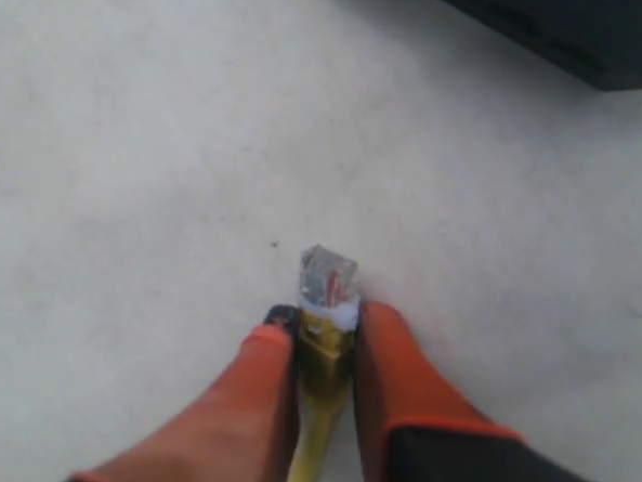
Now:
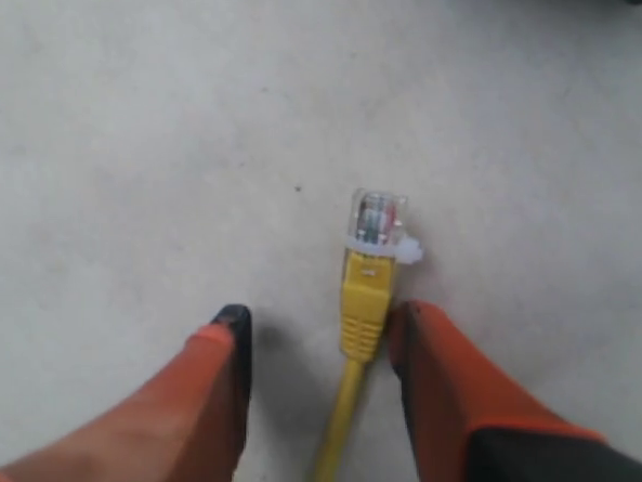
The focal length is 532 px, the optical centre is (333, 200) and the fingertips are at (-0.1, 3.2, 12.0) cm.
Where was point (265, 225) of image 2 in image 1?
[240, 277]
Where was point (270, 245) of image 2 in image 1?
[243, 295]
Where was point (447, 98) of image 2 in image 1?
[418, 166]
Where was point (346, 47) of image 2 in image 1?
[325, 114]
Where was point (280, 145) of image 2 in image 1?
[258, 202]
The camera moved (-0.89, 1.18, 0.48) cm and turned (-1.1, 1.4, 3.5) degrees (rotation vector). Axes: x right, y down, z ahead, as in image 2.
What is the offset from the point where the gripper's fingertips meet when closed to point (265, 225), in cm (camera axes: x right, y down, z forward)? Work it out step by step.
Match in image 1: (240, 277)
Lens distortion: small
Corrected for the turn = (240, 277) rotated by (1.1, -1.4, -3.5) degrees = (231, 273)
Shift in y = 273 − 225 = 48 px
Pixels from centre = 273 − 200 = 73 px
Depth = (focal length × move down − pixels from centre × move ahead) / shift = (532 × 1.18 − 73 × 0.48) / 48 = (627.76 − 35.04) / 48 = 592.72 / 48 = 12.3 cm
Right of the camera = (x − centre x) × depth / focal length = (265 − 333) × 12.3 / 532 = -1.6 cm
Down from the camera = (y − centre y) × depth / focal length = (225 − 200) × 12.3 / 532 = 0.6 cm
From the fingertips = (right, down, depth) − fingertips = (-1.6, 0.6, 12.3) − (-0.1, 3.2, 12.0) = (-1.5, -2.6, 0.3) cm
Is that point where the fingertips would close? no
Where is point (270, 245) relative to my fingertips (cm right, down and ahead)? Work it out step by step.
Match in image 1: (243, 295)
Lens distortion: small
Corrected for the turn = (243, 295) rotated by (1.1, -1.4, -3.5) degrees = (236, 291)
Shift in y = 291 − 245 = 46 px
Pixels from centre = 291 − 200 = 91 px
Depth = (focal length × move down − pixels from centre × move ahead) / shift = (532 × 1.18 − 91 × 0.48) / 46 = (627.76 − 43.68) / 46 = 584.08 / 46 = 12.7 cm
Right of the camera = (x − centre x) × depth / focal length = (270 − 333) × 12.7 / 532 = -1.5 cm
Down from the camera = (y − centre y) × depth / focal length = (245 − 200) × 12.7 / 532 = 1.1 cm
From the fingertips = (right, down, depth) − fingertips = (-1.5, 1.1, 12.7) − (-0.1, 3.2, 12.0) = (-1.4, -2.1, 0.7) cm
Is that point where the fingertips would close? maybe
